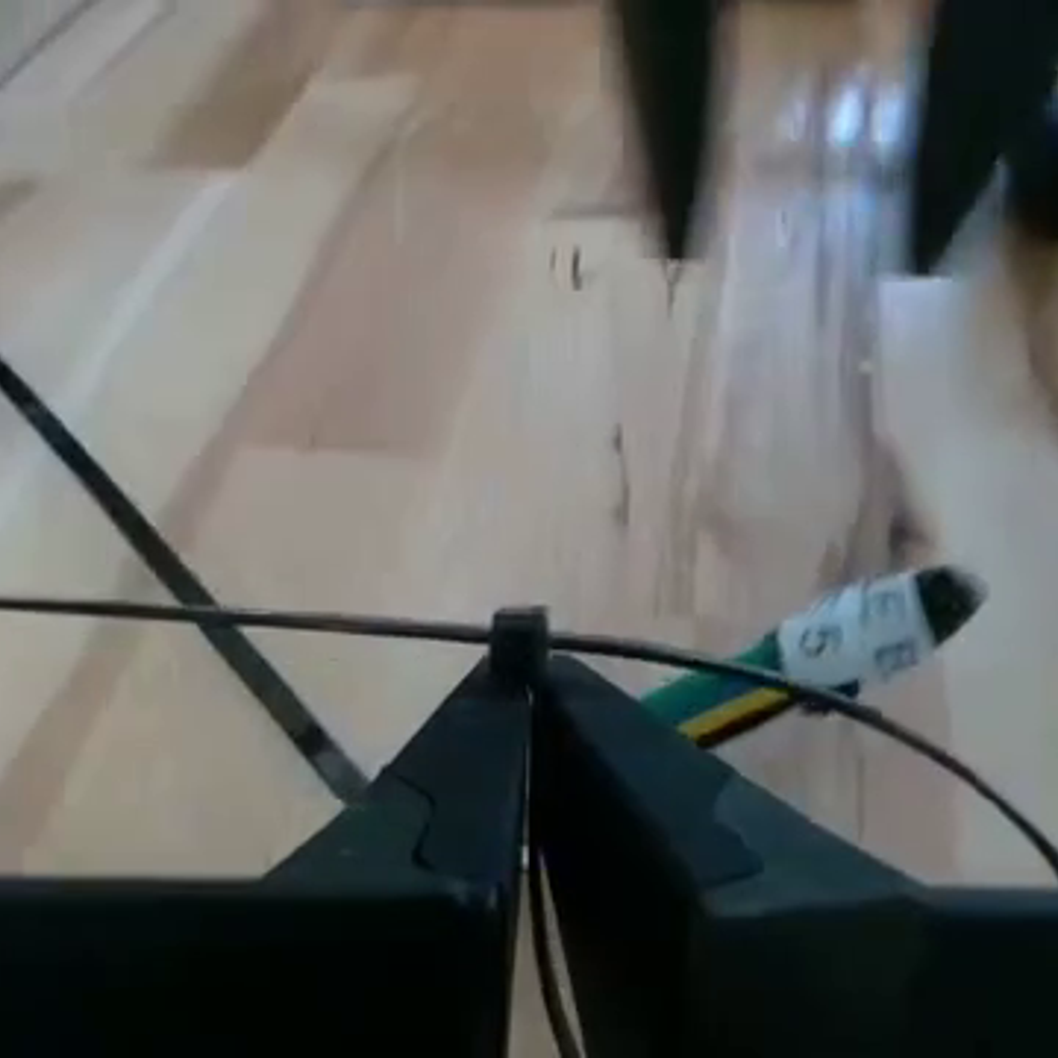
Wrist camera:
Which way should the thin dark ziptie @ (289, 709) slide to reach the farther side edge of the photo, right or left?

right

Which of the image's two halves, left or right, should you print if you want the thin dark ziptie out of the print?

right

